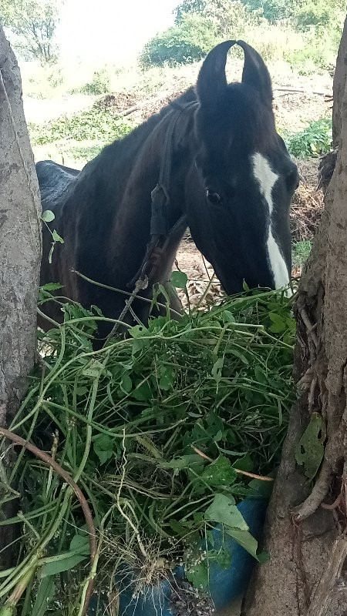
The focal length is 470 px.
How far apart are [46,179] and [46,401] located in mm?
3197

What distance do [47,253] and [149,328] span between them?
214cm

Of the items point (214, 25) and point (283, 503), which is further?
point (214, 25)

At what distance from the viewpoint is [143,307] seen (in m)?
2.50

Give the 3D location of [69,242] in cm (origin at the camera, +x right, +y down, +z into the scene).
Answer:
(-59, -37, 266)

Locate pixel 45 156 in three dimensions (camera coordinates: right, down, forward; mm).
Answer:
(-2663, -3143, 9703)

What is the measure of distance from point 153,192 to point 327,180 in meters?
1.21

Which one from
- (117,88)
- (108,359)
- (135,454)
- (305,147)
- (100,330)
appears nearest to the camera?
(135,454)

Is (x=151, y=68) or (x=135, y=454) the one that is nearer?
(x=135, y=454)

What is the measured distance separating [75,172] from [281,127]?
5823 mm

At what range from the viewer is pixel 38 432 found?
88 centimetres

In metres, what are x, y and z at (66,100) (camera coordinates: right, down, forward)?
(-3.48, -6.76, 15.23)

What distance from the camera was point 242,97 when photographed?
76.2 inches

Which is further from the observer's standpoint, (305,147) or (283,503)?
(305,147)

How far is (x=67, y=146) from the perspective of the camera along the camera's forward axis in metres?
10.3

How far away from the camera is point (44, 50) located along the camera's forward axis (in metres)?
23.9

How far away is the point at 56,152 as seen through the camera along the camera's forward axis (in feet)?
32.7

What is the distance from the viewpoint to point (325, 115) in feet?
30.0

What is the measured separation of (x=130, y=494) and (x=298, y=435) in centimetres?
29

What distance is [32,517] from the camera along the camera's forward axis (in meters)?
0.74

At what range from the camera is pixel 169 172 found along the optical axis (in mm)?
2137

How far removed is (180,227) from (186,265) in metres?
3.36

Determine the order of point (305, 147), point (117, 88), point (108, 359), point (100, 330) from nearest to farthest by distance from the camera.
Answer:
point (108, 359)
point (100, 330)
point (305, 147)
point (117, 88)
